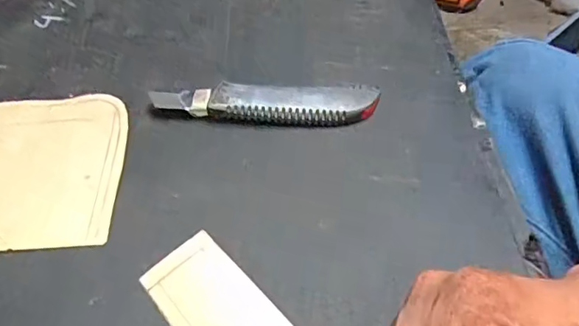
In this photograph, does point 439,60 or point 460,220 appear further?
point 439,60

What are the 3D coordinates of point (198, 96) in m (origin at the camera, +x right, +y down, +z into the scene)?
(-0.069, -0.051, 0.397)

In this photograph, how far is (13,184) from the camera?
1.138ft

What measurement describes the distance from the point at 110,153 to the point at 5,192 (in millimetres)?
70

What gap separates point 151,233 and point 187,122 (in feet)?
0.334

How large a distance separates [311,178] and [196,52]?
17.9 cm

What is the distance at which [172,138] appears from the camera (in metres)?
0.382

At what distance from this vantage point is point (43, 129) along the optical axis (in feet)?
1.266

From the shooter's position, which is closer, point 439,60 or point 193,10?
point 439,60

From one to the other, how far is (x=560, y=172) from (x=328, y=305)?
259 millimetres

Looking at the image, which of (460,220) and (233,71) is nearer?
(460,220)

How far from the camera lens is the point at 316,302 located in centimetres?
28.5

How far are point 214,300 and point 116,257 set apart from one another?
71 millimetres

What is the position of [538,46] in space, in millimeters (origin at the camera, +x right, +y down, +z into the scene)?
(228, -106, 478)

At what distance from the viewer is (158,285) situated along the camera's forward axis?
0.289 m

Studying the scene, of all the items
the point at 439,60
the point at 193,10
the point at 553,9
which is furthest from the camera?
the point at 553,9

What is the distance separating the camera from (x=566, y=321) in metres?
0.193

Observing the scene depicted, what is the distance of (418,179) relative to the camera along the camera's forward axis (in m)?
0.356

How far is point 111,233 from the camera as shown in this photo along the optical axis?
319mm

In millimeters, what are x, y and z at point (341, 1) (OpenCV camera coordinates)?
(52, -161, 523)

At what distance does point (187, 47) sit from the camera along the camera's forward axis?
470 mm

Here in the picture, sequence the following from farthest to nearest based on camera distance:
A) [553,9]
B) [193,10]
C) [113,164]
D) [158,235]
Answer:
[553,9], [193,10], [113,164], [158,235]

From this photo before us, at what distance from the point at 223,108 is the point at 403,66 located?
16.4cm
